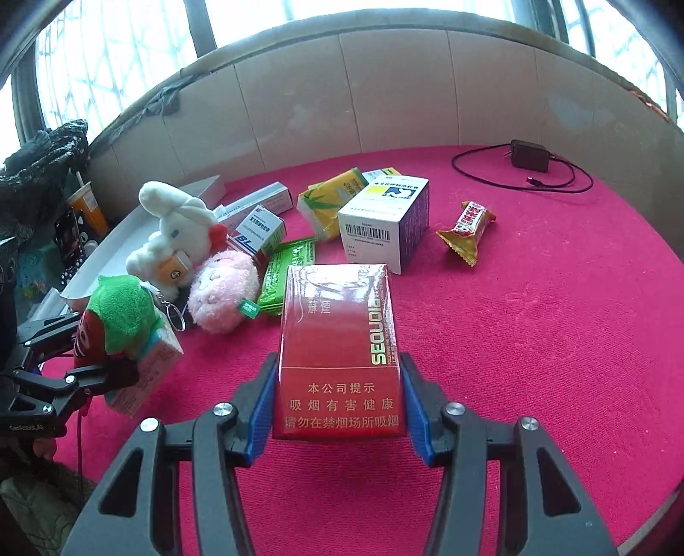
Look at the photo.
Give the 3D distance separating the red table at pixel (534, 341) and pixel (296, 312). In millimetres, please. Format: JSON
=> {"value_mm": 152}
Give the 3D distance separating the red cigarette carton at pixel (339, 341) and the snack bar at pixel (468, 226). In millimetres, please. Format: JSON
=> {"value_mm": 159}
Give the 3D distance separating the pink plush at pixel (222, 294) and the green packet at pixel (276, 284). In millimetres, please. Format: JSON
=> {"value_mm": 45}
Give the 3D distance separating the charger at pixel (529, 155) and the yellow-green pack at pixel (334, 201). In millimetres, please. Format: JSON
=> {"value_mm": 342}
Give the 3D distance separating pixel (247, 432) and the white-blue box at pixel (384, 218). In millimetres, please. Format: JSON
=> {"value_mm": 156}
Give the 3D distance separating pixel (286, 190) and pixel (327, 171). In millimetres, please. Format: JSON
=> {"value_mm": 136}
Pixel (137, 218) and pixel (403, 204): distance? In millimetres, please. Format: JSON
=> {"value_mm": 588}
